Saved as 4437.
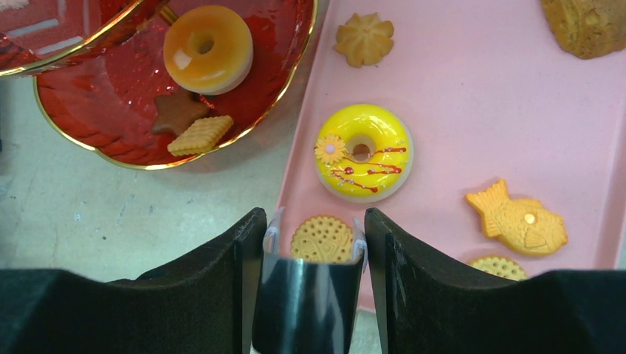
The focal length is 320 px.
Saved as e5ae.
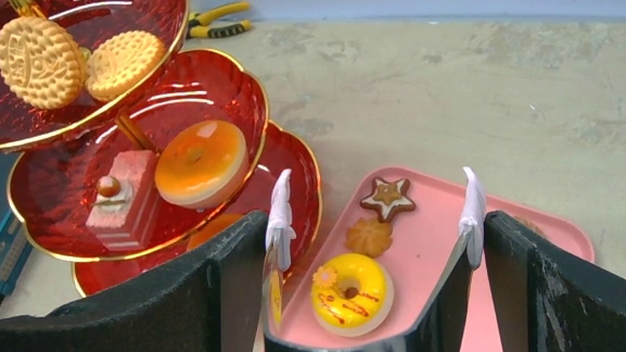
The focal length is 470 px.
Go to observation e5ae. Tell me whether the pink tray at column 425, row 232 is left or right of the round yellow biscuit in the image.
right
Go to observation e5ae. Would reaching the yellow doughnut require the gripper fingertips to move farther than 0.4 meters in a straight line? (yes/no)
no
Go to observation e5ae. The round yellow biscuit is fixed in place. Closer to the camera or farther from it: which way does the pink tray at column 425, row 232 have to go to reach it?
closer
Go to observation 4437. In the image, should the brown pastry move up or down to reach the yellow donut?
up
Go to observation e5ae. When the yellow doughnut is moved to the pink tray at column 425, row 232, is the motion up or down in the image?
up
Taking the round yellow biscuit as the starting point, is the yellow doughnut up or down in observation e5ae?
down
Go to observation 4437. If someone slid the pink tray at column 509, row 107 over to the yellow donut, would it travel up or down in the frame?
up
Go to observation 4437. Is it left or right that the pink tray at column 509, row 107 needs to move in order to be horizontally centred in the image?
left
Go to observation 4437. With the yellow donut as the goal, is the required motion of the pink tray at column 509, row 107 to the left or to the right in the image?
left
